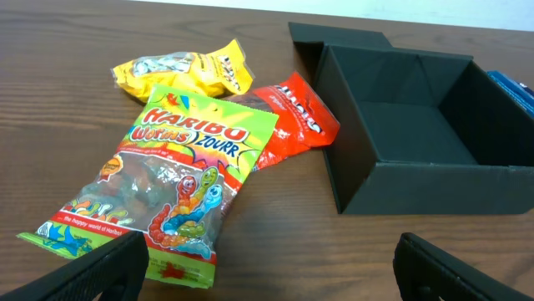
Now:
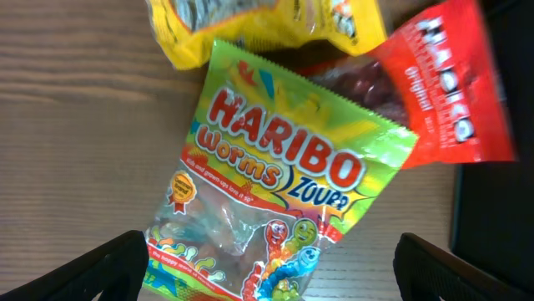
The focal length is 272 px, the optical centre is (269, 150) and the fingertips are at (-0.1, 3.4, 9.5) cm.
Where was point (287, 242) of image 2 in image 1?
[195, 193]
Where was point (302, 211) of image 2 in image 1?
[206, 161]
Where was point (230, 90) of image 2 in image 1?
[160, 108]
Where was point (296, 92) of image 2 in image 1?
[203, 103]
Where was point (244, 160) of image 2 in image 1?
[164, 133]
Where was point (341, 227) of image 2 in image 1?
[238, 175]
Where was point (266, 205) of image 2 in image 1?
[178, 156]
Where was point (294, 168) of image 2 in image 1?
[199, 132]
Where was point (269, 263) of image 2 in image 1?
[178, 206]
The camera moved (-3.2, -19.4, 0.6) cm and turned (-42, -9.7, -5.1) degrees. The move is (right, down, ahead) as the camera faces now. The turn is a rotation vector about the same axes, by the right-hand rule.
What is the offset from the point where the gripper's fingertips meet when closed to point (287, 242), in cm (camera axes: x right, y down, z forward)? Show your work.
In image 1: (195, 193)
Lens distortion: small
Without the rotation = (195, 193) rotated by (42, 9.7, 5.1) degrees = (242, -31)
Disparity in y = -31 - 242 = -273 px
Pixels from centre = -31 - 150 = -181 px
Depth = (focal length × move down - pixels from centre × move ahead) / disparity = (272 × (-19.4) - (-181) × 0.6) / (-273) = (-5276.8 - (-108.6)) / (-273) = -5168.2 / (-273) = 18.9 cm
Right of the camera = (x - centre x) × depth / focal length = (287 - 269) × 18.9 / 272 = 1.3 cm
Down from the camera = (y - centre y) × depth / focal length = (242 - 150) × 18.9 / 272 = 6.4 cm
Offset = (right, down, depth) - fingertips = (1.3, 6.4, 18.9) - (-0.1, 3.4, 9.5) = (1.4, 3.0, 9.4) cm
Would closing now pinch that exact spot? no
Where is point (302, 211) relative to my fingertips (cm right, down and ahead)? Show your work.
In image 1: (206, 161)
Lens distortion: small
Without the rotation = (206, 161) rotated by (42, 9.7, 5.1) degrees = (254, -79)
Disparity in y = -79 - 211 = -290 px
Pixels from centre = -79 - 150 = -229 px
Depth = (focal length × move down - pixels from centre × move ahead) / disparity = (272 × (-19.4) - (-229) × 0.6) / (-290) = (-5276.8 - (-137.4)) / (-290) = -5139.4 / (-290) = 17.7 cm
Right of the camera = (x - centre x) × depth / focal length = (302 - 269) × 17.7 / 272 = 2.1 cm
Down from the camera = (y - centre y) × depth / focal length = (211 - 150) × 17.7 / 272 = 4.0 cm
Offset = (right, down, depth) - fingertips = (2.1, 4.0, 17.7) - (-0.1, 3.4, 9.5) = (2.2, 0.6, 8.2) cm
Would closing now pinch that exact spot? no
